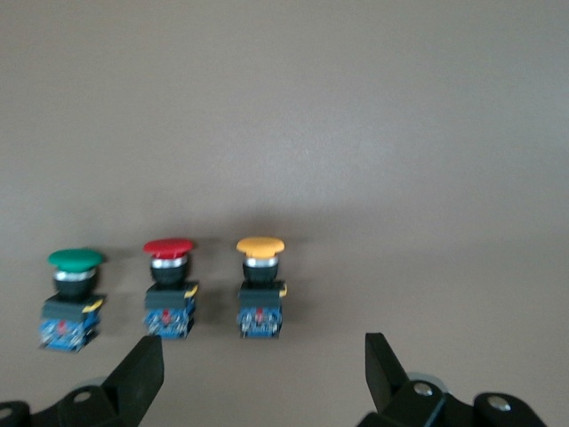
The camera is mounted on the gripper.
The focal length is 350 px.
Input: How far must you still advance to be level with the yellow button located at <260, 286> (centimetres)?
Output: 12.1 centimetres
